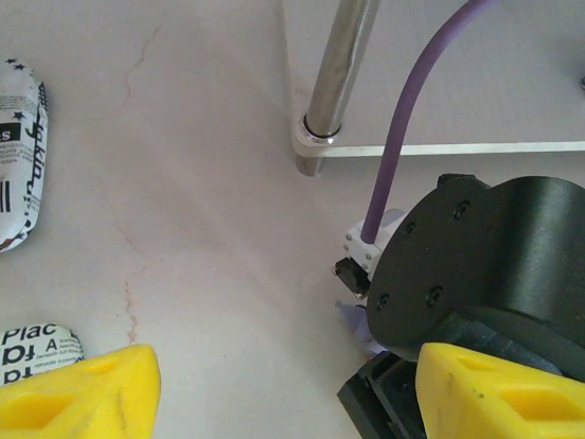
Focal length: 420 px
Question: What's the depth to the metal shelf leg at x=344, y=52? (in mm) A rough figure will do. Answer in a sentence.
Answer: Along the camera's viewing axis, the metal shelf leg at x=344, y=52 is 228 millimeters out.

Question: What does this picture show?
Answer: A close view from a gripper with yellow fingers shows a pale surface with two black-and-white printed items, a metal post by a flat panel, and a black device near a purple cable.

Question: What's the as-the-crow-flies distance from the spot at pixel x=560, y=230 to the metal shelf leg at x=344, y=52? (in mm) A rough figure will do. Answer in a sentence.
Answer: The spot at pixel x=560, y=230 and the metal shelf leg at x=344, y=52 are 167 millimeters apart.

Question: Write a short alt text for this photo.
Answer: Yellow gripper fingers over a pale, marked surface with printed items, a metal post and a purple cable.

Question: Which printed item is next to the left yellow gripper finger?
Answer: The rounded one with black lettering

Question: Work out how far the spot at pixel x=392, y=343 is from the camera's viewpoint. (in mm) A rough figure will do. Answer in a sentence.
Answer: From the lens, the spot at pixel x=392, y=343 is about 116 millimeters away.

Question: The spot at pixel x=560, y=230 and the spot at pixel x=301, y=40: which one is nearer to the camera? Answer in a sentence.
Answer: Between the spot at pixel x=560, y=230 and the spot at pixel x=301, y=40, the one closer to the camera is the spot at pixel x=560, y=230.

